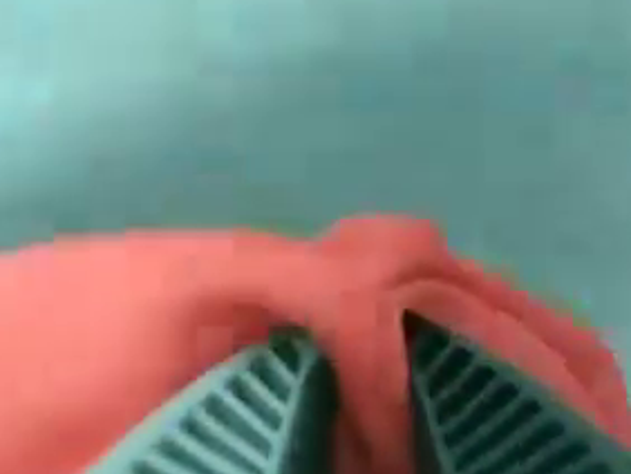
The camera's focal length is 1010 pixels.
Find the distance between the spot at (504, 432) and the camera. Tell me briefly.
The distance between the lens and the spot at (504, 432) is 10.6 cm.
I want to know how far the spot at (444, 130) is from the spot at (607, 188). Tell me briefly.
The distance from the spot at (444, 130) to the spot at (607, 188) is 6.1 cm.
depth from camera for the spot at (365, 79)
Tell me briefly.
The estimated depth of the spot at (365, 79) from the camera is 36.4 cm.
